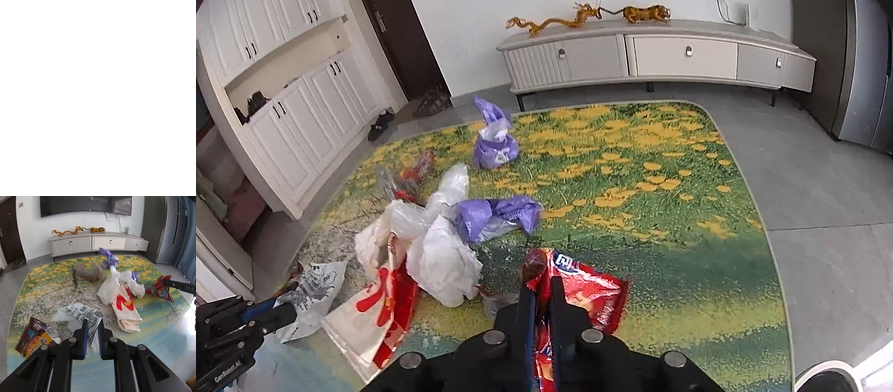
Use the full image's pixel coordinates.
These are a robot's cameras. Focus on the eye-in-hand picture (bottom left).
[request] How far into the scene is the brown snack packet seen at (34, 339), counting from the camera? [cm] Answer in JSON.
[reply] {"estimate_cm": 11.4}
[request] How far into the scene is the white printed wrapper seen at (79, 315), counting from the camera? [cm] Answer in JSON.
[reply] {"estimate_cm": 13.0}
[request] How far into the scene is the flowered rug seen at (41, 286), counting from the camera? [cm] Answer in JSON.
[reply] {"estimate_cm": 26.1}
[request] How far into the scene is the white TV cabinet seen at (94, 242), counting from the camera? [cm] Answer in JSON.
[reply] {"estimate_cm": 127.8}
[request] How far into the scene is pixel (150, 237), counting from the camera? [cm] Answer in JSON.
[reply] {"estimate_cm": 138.7}
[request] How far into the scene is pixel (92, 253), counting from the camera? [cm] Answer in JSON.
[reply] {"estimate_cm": 154.8}
